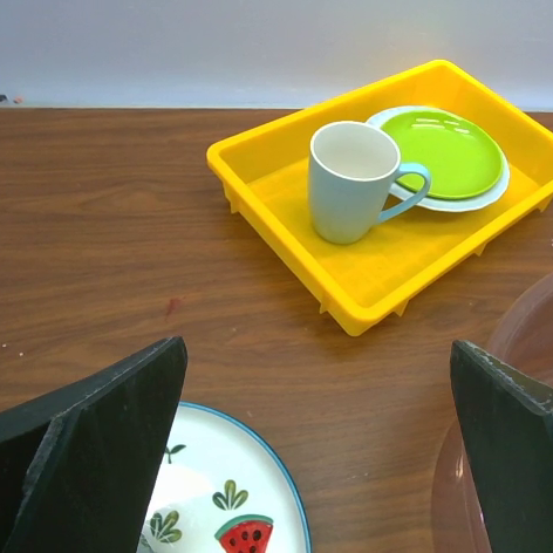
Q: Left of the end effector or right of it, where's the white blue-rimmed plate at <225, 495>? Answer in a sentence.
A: With the gripper as reference, the white blue-rimmed plate at <225, 495> sits to the left.
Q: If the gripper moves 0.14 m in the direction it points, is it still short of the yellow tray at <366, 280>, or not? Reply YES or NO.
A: YES
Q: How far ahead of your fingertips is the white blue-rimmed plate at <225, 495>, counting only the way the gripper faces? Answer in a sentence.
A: Projected onto the approach axis, the distance from the fingertips to the white blue-rimmed plate at <225, 495> comes to 0.010 m.
